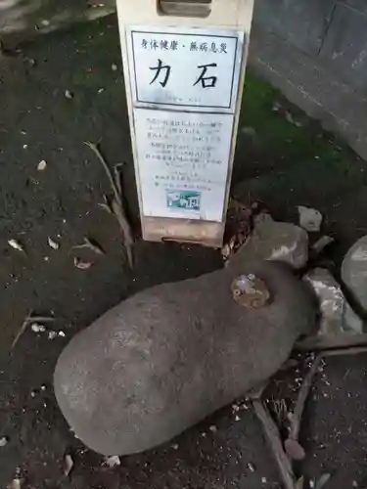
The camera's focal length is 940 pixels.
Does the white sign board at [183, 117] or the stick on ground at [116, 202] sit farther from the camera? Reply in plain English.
The stick on ground lies farther out.
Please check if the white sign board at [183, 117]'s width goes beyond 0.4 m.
No
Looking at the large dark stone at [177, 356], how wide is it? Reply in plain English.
I'd estimate 0.34 m.
